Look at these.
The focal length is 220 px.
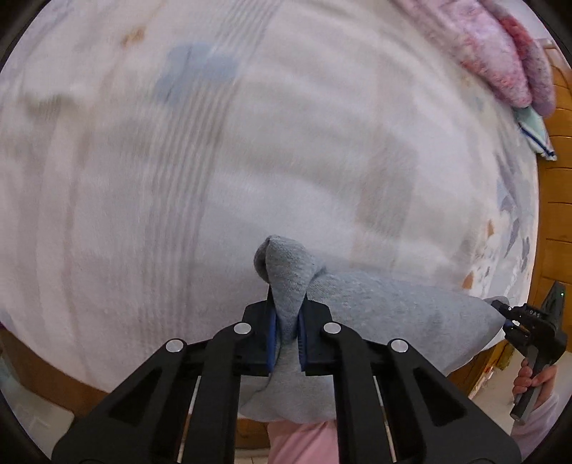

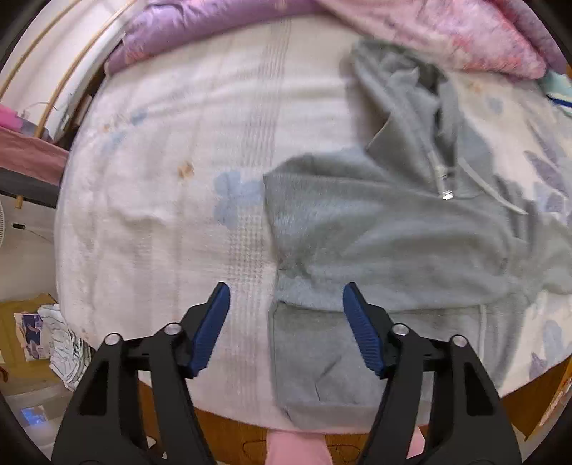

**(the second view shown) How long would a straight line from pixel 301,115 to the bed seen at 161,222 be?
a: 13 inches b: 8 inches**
a: 13 inches

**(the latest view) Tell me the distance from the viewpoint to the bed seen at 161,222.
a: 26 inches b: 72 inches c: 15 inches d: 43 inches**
c: 15 inches

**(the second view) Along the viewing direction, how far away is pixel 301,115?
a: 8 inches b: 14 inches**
b: 14 inches

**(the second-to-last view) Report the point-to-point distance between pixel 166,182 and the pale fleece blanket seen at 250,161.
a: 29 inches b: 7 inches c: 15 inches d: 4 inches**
d: 4 inches

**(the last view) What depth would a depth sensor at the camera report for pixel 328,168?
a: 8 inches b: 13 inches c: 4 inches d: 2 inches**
b: 13 inches

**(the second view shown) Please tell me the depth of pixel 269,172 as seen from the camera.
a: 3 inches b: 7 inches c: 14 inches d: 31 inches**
c: 14 inches

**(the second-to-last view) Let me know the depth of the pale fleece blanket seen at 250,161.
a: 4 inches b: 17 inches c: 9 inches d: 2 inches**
c: 9 inches

